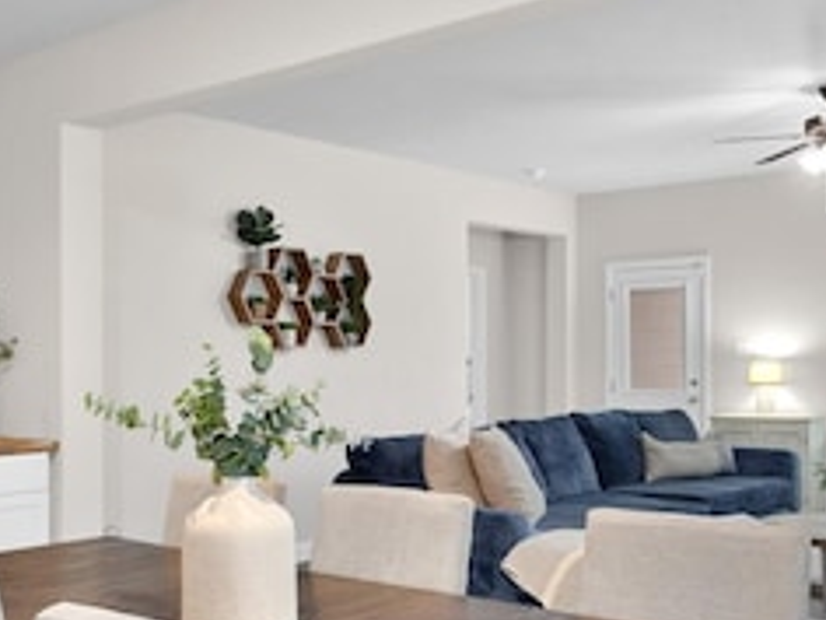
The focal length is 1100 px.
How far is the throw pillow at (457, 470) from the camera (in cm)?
495.5
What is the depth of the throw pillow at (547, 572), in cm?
382.4
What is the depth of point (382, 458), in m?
4.969
